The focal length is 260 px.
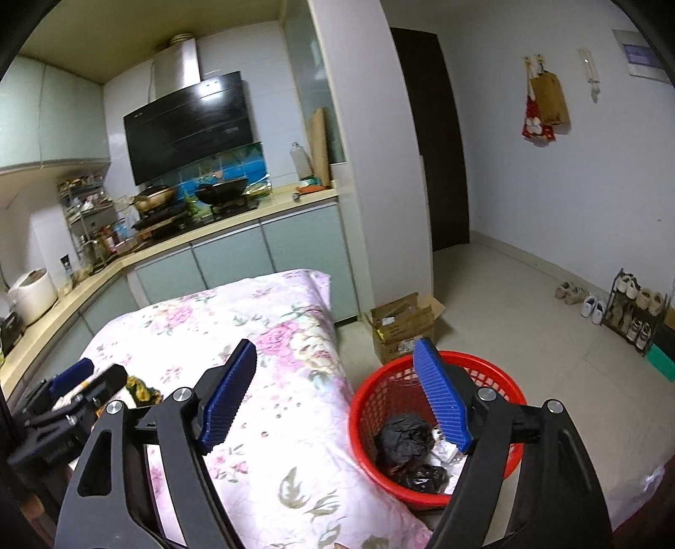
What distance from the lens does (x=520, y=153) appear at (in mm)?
1348

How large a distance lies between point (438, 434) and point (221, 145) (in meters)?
1.676

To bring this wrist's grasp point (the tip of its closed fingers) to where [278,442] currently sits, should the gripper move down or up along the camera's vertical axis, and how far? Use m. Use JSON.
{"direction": "down", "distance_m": 0.132}

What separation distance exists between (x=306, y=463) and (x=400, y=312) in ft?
3.431

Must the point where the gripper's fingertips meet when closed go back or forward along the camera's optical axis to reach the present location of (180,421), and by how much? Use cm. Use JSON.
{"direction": "back", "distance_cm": 7.2}

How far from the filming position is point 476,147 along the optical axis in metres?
1.748

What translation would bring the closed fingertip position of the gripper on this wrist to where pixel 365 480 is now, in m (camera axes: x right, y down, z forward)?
(0.026, 0.144, 0.049)

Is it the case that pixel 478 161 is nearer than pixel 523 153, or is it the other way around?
pixel 523 153

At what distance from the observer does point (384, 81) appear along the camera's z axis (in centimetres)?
79.2

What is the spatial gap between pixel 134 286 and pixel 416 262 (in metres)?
1.427

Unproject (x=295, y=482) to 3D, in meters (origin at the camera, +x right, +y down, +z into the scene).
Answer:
(-0.036, 0.186, 0.180)

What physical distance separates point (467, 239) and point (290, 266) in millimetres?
1801

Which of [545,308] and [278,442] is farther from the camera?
[545,308]

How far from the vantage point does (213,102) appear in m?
1.187

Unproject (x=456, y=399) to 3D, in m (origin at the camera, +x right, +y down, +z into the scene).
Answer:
(0.039, 0.039, 0.071)

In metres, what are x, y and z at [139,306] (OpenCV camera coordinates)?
(-1.063, 0.160, 1.110)

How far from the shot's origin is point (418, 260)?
3.715 feet

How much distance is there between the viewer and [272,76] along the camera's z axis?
130.0 centimetres

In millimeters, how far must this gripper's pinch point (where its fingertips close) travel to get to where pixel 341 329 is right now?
1370

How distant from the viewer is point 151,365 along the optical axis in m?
0.371

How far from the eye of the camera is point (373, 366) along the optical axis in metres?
1.169

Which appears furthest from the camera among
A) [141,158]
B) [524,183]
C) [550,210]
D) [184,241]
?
[524,183]

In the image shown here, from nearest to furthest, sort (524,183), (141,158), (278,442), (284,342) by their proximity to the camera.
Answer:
(278,442) < (284,342) < (141,158) < (524,183)

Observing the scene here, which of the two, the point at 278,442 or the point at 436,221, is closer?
the point at 278,442

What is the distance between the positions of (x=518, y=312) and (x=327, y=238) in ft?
3.827

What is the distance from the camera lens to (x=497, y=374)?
259 mm

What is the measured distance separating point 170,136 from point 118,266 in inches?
33.32
